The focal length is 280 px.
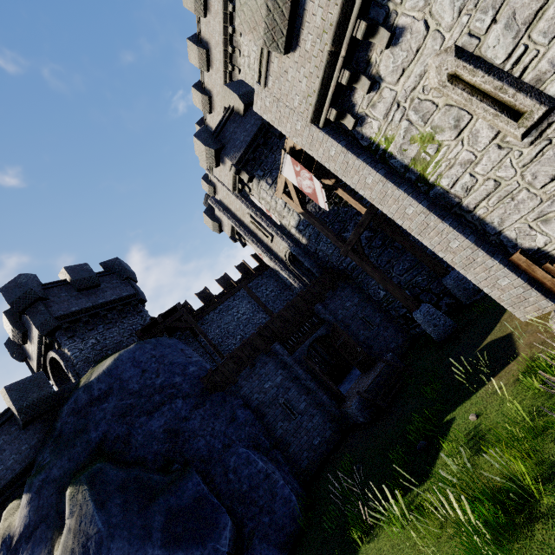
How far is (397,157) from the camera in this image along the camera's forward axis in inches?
310

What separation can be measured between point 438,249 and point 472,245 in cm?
87

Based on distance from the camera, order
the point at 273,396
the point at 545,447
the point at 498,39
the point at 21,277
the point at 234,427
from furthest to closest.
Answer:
the point at 21,277, the point at 273,396, the point at 234,427, the point at 498,39, the point at 545,447

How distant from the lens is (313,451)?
1136 cm

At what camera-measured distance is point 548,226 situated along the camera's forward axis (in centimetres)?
630

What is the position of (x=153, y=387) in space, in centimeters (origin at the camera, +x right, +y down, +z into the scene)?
(-517, 459, 1162)

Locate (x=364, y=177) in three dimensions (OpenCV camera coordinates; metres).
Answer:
(2.64, -3.04, 8.42)

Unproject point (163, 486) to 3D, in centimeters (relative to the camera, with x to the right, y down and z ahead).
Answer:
(-353, 645, 859)

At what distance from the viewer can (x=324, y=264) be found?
1673 cm

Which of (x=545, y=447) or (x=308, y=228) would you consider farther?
(x=308, y=228)

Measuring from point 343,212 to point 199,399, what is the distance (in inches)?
454

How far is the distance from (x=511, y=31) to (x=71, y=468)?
16762 millimetres

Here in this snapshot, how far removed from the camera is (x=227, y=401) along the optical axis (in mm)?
11555

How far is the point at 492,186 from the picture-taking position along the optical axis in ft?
21.7

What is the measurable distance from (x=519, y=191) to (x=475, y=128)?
5.68ft

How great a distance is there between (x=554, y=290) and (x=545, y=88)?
4.43 m

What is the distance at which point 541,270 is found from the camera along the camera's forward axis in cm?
660

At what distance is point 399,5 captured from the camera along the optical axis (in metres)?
6.00

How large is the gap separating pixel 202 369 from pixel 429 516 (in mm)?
10076

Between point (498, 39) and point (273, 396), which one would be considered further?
point (273, 396)

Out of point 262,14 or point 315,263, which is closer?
point 262,14

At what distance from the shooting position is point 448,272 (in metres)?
12.5

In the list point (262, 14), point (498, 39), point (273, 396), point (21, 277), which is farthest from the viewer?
point (21, 277)
